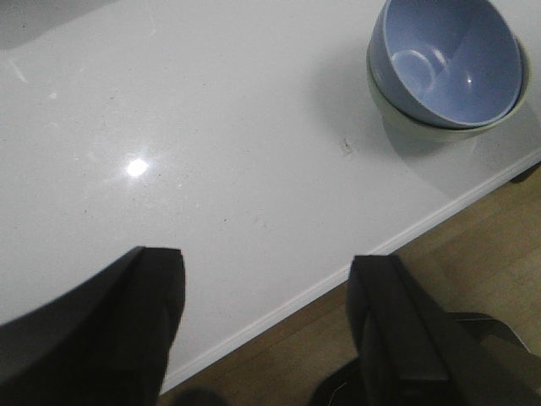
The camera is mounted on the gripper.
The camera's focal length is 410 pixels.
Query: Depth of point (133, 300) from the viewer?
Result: 3.6in
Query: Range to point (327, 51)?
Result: 17.0in
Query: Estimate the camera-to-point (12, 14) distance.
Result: 18.5in
